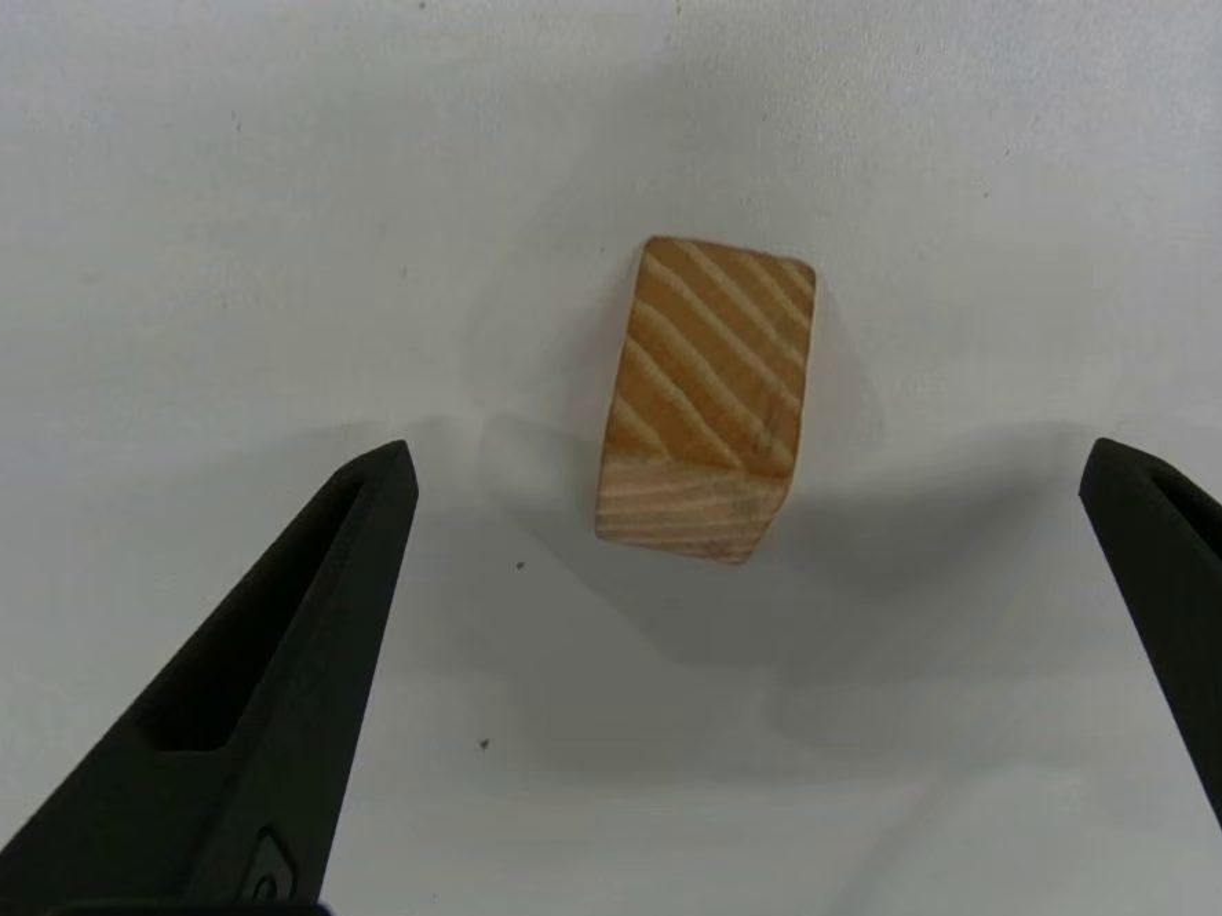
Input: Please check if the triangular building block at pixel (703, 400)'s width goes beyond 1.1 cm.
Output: Yes
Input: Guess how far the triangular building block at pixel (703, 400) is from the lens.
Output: 11.9 cm
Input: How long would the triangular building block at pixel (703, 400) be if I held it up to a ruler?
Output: 4.7 cm
